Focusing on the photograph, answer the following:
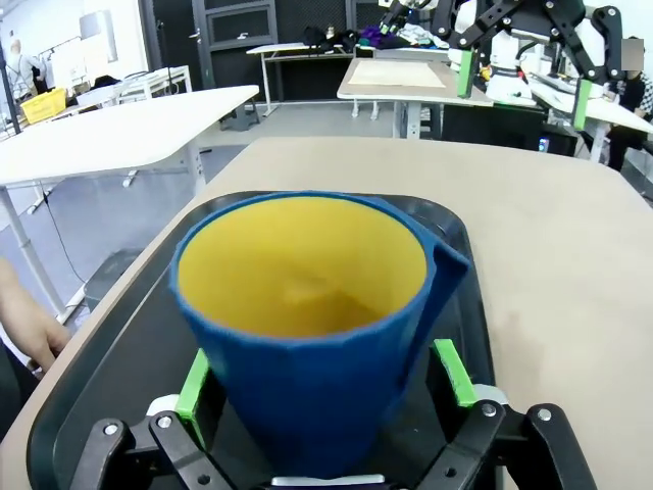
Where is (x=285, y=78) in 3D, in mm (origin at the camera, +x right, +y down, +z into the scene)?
(-472, -2017, 3964)

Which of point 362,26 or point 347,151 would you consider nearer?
point 347,151

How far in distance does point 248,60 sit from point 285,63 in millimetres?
573

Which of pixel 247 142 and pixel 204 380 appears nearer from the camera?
pixel 204 380

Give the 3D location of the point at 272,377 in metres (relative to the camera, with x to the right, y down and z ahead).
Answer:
(-0.013, 0.030, 0.086)

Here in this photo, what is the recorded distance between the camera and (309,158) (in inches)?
19.22

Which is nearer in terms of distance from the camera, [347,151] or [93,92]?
[347,151]

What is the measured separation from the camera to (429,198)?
15.01 inches

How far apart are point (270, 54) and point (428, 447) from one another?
14.503ft

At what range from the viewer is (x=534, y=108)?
1243 mm

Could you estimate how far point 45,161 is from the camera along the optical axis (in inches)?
27.13

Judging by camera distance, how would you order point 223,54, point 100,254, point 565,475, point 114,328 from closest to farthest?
1. point 565,475
2. point 114,328
3. point 100,254
4. point 223,54

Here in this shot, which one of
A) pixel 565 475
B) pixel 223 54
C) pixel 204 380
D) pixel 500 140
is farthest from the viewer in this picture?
pixel 223 54

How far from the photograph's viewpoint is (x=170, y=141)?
2.121 ft

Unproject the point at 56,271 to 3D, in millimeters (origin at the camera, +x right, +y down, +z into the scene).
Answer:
(-1584, 114, 1769)

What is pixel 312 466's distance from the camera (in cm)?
13.2

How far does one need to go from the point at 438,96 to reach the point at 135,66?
4.75 meters

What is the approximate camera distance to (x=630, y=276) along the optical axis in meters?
0.26

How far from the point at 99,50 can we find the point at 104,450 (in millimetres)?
4294

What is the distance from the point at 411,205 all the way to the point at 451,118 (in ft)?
4.38

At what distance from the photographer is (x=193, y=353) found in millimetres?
225

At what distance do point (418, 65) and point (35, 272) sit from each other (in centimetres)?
224.8

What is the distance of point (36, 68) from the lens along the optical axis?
126.49 inches
